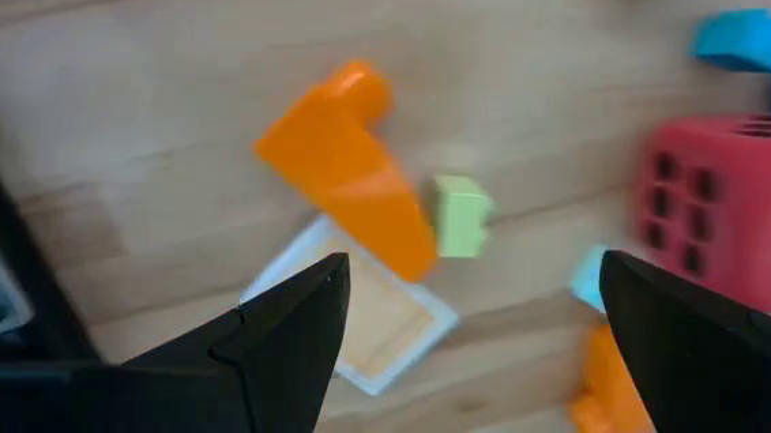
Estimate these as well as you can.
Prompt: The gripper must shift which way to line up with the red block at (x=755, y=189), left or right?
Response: The lateral correction needed for the red block at (x=755, y=189) is to the right.

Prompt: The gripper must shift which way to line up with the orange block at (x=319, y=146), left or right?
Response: The lateral correction needed for the orange block at (x=319, y=146) is to the left.

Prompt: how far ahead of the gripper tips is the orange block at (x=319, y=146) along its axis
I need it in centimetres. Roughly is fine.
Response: Depth-wise, along the approach, the orange block at (x=319, y=146) lies in front of the fingers by 8 cm.

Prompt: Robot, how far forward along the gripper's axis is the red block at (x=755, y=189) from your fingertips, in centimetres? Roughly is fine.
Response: The approach-axis offset between the TCP and the red block at (x=755, y=189) is 7 cm.

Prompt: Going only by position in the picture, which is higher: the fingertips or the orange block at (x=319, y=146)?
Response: The orange block at (x=319, y=146) is higher in the picture.

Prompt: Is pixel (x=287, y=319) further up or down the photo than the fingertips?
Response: In the photo, pixel (x=287, y=319) appears further down.

